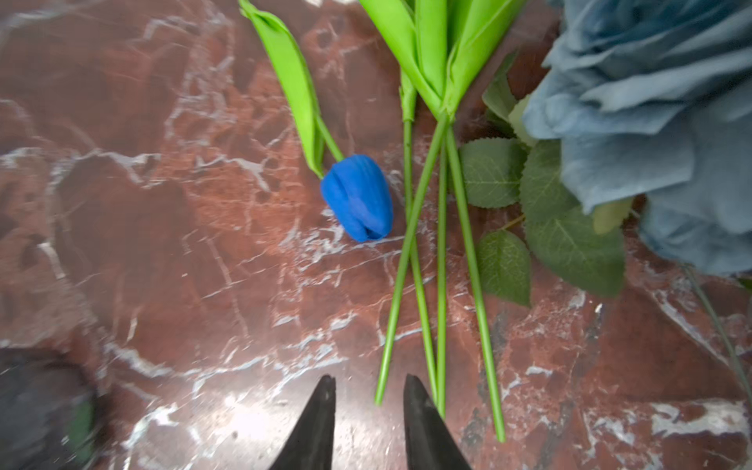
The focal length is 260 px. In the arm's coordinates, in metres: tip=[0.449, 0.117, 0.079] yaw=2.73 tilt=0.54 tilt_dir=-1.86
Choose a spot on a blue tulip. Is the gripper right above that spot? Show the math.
Blue tulip: pixel (353, 185)
Where the gripper would land: (376, 333)
Offset right in the picture ≈ -0.011 m
Offset up in the picture ≈ 0.077 m
Picture right, in the arm's axes = (cos(yaw), sin(yaw)) = (cos(2.73), sin(2.73)) = (-0.916, 0.400)
Picture up, in the arm's axes = (-sin(yaw), cos(yaw)) = (-0.400, -0.916)
Move = offset right × picture right + offset up × picture up = -0.011 × (-0.916, 0.400) + 0.077 × (-0.400, -0.916) = (-0.021, -0.075) m
New position = tip + move = (0.449, 0.117) + (-0.021, -0.075) = (0.428, 0.042) m
Length of the move = √((-0.021)² + (-0.075)²) = 0.078 m
Lined up (within 0.02 m)? 0.078 ≥ 0.02, so no
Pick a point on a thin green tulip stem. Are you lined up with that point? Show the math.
Thin green tulip stem: pixel (455, 167)
Where the gripper would land: (376, 333)
Offset right in the picture ≈ 0.043 m
Offset up in the picture ≈ 0.090 m
Picture right, in the arm's axes = (cos(yaw), sin(yaw)) = (cos(2.73), sin(2.73)) = (-0.916, 0.400)
Picture up, in the arm's axes = (-sin(yaw), cos(yaw)) = (-0.400, -0.916)
Move = offset right × picture right + offset up × picture up = 0.043 × (-0.916, 0.400) + 0.090 × (-0.400, -0.916) = (-0.075, -0.065) m
New position = tip + move = (0.449, 0.117) + (-0.075, -0.065) = (0.374, 0.052) m
Length of the move = √((-0.075)² + (-0.065)²) = 0.099 m
Lined up (within 0.02 m)? 0.099 ≥ 0.02, so no
